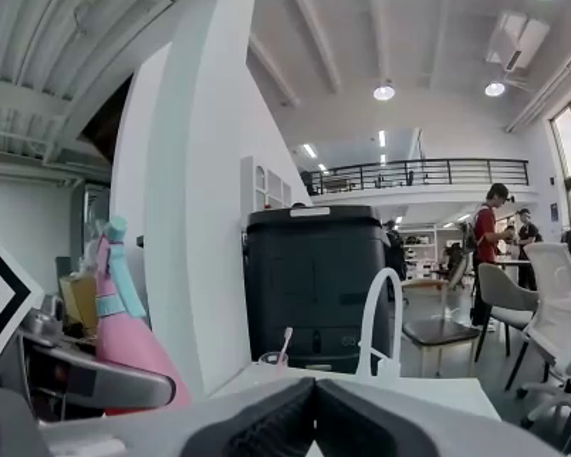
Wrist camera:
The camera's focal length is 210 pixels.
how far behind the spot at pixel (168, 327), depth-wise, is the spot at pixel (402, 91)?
Roughly 190 inches.

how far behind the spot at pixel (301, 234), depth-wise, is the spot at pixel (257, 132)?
Roughly 78 inches.

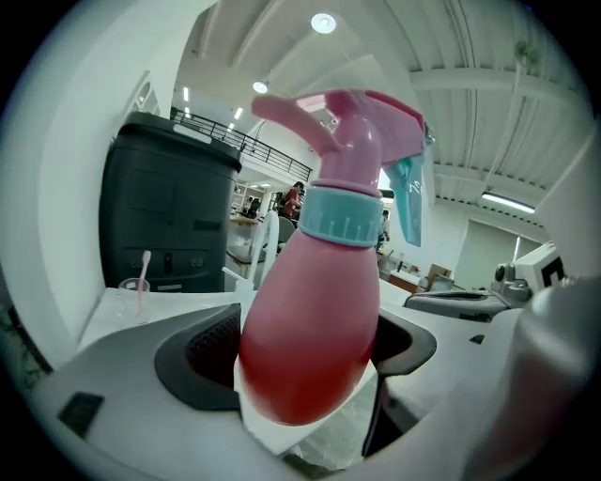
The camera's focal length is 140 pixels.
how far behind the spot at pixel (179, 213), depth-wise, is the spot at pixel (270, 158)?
Roughly 213 inches.

